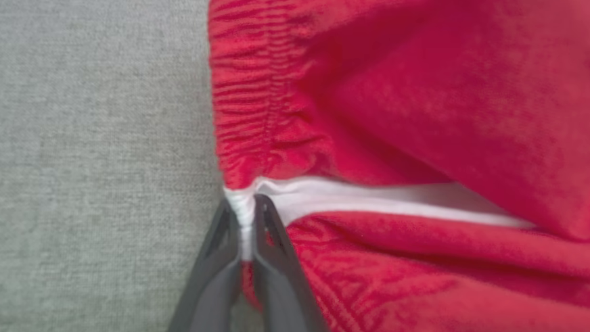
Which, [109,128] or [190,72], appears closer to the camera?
[109,128]

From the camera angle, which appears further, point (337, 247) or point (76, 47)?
point (76, 47)

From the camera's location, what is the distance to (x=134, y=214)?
0.09 meters

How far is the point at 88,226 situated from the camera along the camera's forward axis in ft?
0.28

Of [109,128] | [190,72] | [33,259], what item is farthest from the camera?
[190,72]

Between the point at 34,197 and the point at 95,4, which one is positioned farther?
the point at 95,4

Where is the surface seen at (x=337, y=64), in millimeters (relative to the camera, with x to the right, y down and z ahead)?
(11, -27, 89)

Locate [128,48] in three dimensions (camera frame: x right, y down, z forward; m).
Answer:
(-0.066, -0.047, 0.126)

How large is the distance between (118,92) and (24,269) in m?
0.07

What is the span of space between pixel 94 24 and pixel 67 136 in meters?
0.06

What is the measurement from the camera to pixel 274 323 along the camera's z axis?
6.5cm

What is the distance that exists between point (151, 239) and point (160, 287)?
0.01 m

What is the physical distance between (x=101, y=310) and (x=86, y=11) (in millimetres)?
126

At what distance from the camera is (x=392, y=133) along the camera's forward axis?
3.60 inches

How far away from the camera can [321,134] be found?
3.86 inches

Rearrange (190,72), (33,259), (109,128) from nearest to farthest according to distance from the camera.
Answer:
(33,259) < (109,128) < (190,72)

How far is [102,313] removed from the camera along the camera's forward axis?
75 mm

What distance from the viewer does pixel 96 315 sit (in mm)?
74

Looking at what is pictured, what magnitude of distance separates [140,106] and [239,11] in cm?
5.6

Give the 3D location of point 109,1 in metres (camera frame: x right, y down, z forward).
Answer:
(-0.083, -0.075, 0.141)

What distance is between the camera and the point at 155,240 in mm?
88

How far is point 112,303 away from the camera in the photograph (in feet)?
0.25
